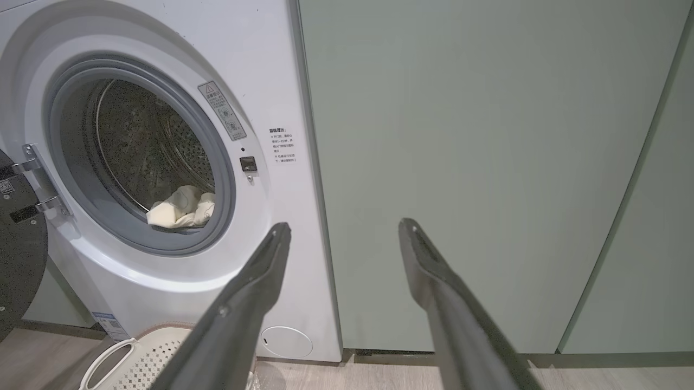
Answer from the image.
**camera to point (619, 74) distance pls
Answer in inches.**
Around 11.5 in.

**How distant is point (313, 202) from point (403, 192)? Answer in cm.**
Around 13.3 cm.

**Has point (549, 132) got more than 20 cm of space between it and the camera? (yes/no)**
Yes.

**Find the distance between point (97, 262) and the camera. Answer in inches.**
Around 20.2 in.

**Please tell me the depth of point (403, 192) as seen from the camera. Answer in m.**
Around 0.379 m.

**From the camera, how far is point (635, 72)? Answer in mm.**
Around 290 mm.

